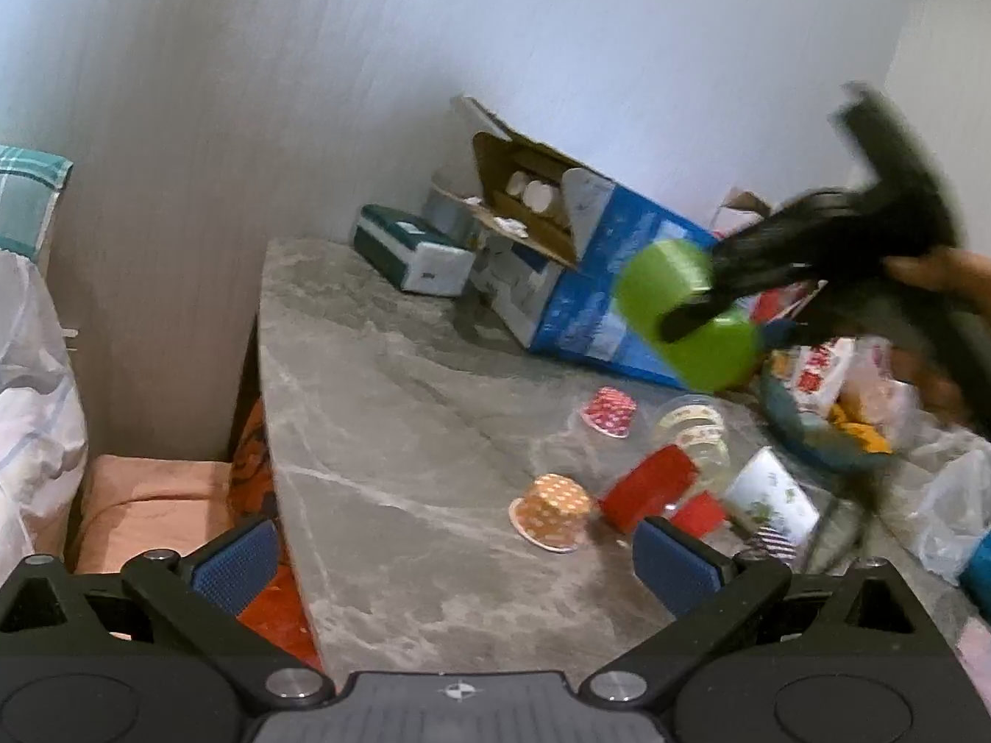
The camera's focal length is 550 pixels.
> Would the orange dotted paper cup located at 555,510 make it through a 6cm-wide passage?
yes
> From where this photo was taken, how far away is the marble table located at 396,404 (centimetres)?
40.3
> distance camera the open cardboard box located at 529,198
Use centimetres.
64.1
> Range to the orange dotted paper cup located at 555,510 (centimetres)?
31.4
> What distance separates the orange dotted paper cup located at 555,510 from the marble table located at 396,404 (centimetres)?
14.8
